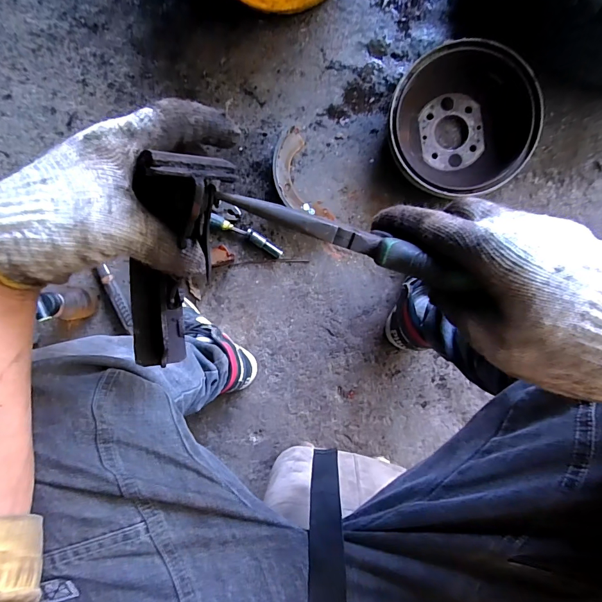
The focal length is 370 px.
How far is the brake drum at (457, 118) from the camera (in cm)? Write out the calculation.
Edge pixels: (466, 38), (466, 195)
Actual size across the view ≈ 28.1 cm
Size in pixels = 195 - 38 = 157 px
Distance from the camera = focal length * actual size / size in pixels = 370 * 28.1 / 157 = 66.2 cm
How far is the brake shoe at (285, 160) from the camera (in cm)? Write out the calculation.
Edge pixels: (294, 125), (331, 220)
Actual size across the view ≈ 19.2 cm
Size in pixels = sqrt((331 - 294)^2 + (220 - 125)^2) = 102 px
Distance from the camera = focal length * actual size / size in pixels = 370 * 19.2 / 102 = 69.6 cm
